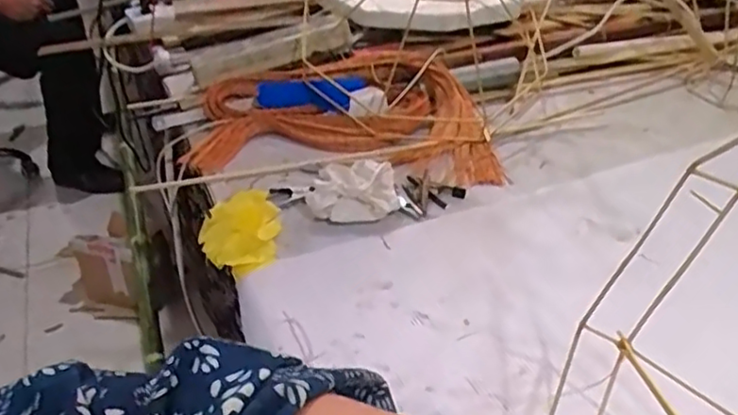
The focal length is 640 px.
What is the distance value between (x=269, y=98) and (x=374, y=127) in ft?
0.51

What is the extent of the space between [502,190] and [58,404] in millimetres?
566

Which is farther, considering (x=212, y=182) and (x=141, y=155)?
(x=141, y=155)

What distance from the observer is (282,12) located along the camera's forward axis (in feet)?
3.97

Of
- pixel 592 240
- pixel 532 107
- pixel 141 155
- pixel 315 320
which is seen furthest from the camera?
pixel 141 155

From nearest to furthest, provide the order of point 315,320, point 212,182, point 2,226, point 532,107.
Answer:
point 315,320 < point 212,182 < point 532,107 < point 2,226

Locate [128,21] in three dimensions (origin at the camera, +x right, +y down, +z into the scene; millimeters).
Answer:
(-452, -351, 1210)

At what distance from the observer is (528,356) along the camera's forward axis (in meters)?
0.53

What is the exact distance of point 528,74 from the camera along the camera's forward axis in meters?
0.92

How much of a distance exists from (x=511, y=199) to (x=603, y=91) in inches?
13.18

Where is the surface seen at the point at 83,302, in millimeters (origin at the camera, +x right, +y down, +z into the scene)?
(-770, 256, 1733)

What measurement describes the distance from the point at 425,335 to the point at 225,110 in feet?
1.53

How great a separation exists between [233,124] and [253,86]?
0.308ft

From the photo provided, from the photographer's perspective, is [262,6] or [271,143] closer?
[271,143]

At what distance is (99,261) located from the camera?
1.67 metres

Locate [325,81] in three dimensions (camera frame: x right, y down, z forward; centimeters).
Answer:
(-6.1, -17.5, 89.0)

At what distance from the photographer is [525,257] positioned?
63.7 cm

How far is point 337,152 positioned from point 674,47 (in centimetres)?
59.8

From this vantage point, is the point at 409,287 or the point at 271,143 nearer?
the point at 409,287

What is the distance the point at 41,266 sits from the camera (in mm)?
1825

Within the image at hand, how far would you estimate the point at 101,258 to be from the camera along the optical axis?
1.67m

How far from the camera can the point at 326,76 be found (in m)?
0.90

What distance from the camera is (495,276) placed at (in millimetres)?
614
